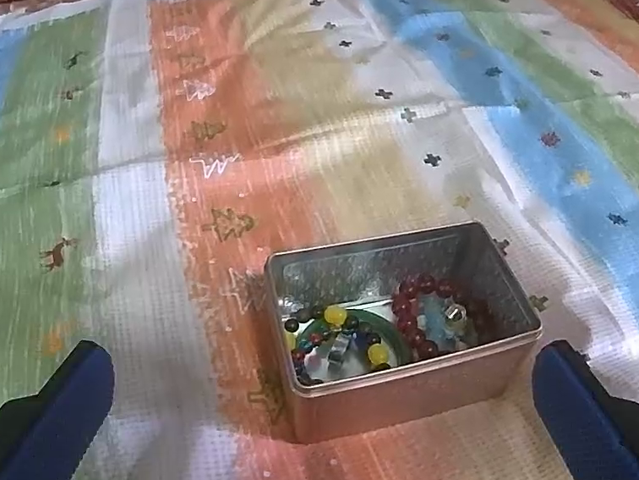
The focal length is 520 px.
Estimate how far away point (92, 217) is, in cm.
38.2
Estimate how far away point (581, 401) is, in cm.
8.5
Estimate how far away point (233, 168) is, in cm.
43.3
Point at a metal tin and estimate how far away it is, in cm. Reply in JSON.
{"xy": [352, 273], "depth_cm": 32.5}
